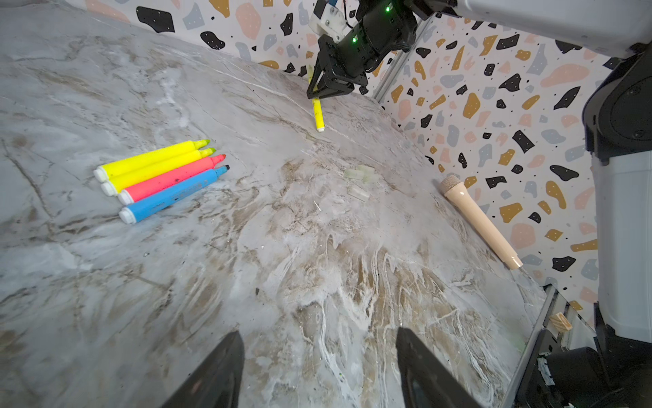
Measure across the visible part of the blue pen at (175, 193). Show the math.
Real size: about 11.3 cm
Edge pixels: (121, 218), (225, 171)
Apparent size = sqrt((225 - 121)^2 + (218 - 171)^2) = 114 px
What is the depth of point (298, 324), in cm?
22.4
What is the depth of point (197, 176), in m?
0.254
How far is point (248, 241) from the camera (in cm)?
25.1
